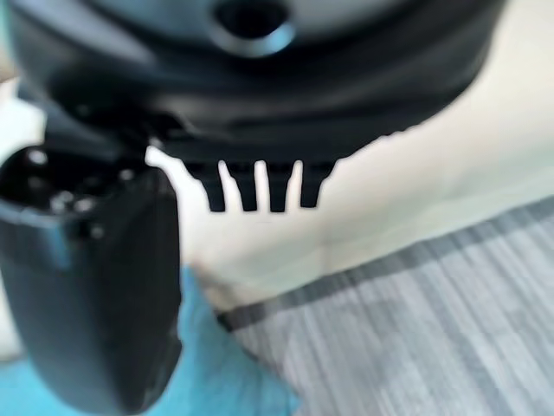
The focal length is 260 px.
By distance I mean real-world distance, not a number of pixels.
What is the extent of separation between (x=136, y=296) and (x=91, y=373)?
0.105 ft

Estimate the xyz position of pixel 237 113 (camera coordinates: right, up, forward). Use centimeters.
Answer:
(-0.9, 2.2, 5.6)

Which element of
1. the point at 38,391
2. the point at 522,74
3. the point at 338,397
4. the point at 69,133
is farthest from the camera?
the point at 338,397

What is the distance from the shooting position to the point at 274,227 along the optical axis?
0.910ft

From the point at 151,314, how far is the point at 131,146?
0.063 m

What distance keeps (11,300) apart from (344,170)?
9.25 inches

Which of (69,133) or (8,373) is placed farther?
(8,373)

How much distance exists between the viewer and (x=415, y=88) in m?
0.054

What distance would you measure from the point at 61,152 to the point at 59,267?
0.030 m

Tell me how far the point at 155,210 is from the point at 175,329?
6.2 centimetres

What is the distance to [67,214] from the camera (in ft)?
0.208

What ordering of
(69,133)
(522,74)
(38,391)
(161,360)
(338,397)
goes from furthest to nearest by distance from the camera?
(338,397), (38,391), (522,74), (161,360), (69,133)

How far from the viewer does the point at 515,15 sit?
0.229 m

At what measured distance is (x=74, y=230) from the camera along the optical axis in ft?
0.210

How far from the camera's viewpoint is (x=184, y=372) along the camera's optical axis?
1.009 feet

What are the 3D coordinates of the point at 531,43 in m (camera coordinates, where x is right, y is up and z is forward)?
(0.223, 0.151, 0.223)

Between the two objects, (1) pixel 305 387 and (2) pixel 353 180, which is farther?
(1) pixel 305 387

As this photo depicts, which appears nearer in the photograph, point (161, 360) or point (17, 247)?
point (17, 247)

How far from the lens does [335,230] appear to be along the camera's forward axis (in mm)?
314

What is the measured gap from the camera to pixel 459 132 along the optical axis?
0.243 meters

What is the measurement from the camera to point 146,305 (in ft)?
0.312

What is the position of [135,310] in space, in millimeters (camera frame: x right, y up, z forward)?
(-49, -33, 91)

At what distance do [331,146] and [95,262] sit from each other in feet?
0.236
